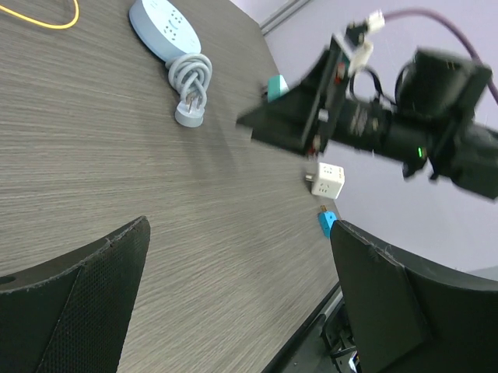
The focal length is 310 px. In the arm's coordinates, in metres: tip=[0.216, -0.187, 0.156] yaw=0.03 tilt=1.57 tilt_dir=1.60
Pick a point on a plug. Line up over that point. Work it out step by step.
Plug: at (189, 114)
Where the gripper would land: (88, 296)
Offset right in the picture ~ 0.039 m
Offset up in the picture ~ 0.231 m
Picture right, in the arm's axes = (cos(yaw), sin(yaw)) = (cos(0.03), sin(0.03)) = (1.000, 0.030)
Picture up, in the arm's axes = (-sin(yaw), cos(yaw)) = (-0.030, 1.000)
Move = offset right * picture right + offset up * picture up = 0.039 * (1.000, 0.030) + 0.231 * (-0.030, 1.000) = (0.032, 0.232) m
Goal = tip + move = (0.216, -0.187) + (0.032, 0.232) = (0.248, 0.045) m
Distance to move = sqrt(0.032**2 + 0.232**2) = 0.234 m
Lined up before the move (within 0.02 m)? 0.234 >= 0.02, so no
